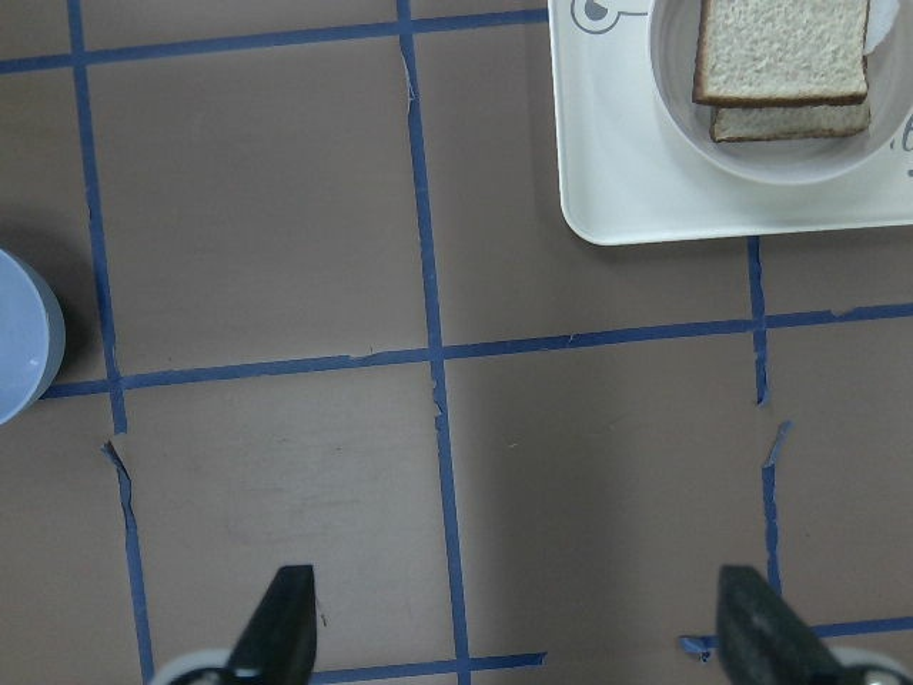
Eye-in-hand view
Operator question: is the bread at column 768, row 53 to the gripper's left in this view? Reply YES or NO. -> NO.
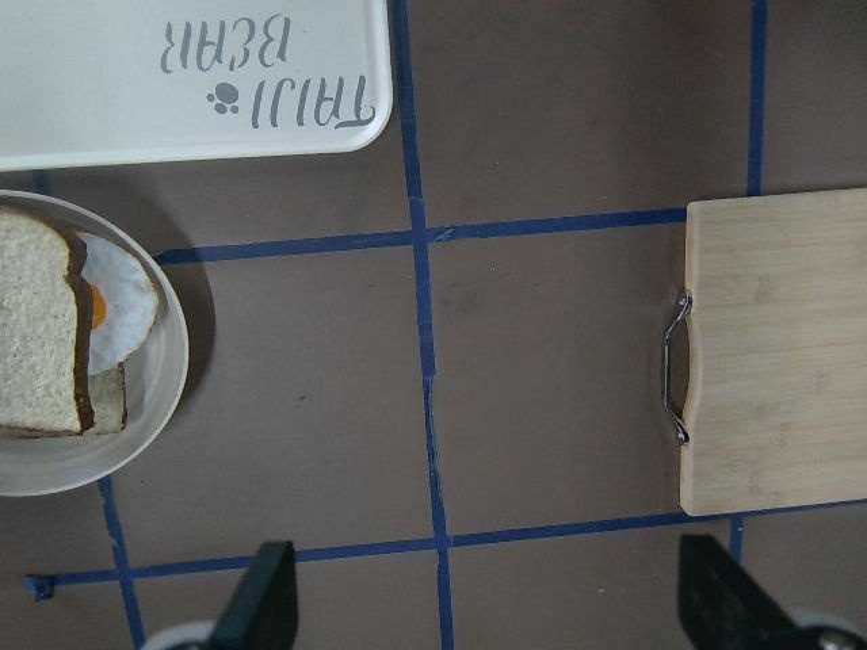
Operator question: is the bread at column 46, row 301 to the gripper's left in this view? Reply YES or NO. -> YES.
